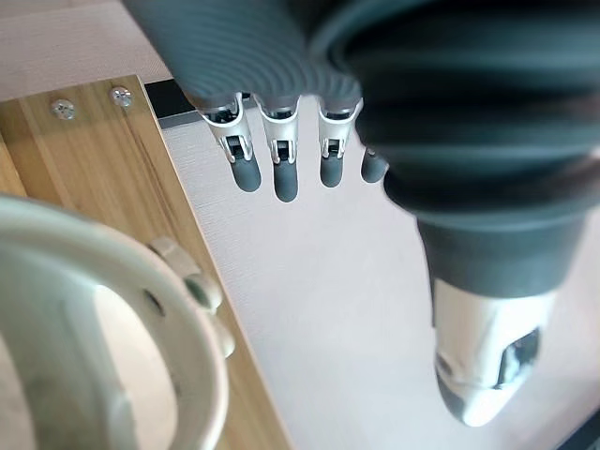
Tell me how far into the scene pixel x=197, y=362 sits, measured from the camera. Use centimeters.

roughly 6.7 centimeters

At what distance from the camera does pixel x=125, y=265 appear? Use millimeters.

roughly 62 millimeters

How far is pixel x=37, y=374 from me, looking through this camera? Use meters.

roughly 0.066 meters

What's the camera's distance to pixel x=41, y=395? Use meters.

roughly 0.066 meters

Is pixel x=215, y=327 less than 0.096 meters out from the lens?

yes

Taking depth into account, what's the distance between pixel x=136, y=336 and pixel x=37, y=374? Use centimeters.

roughly 2.2 centimeters

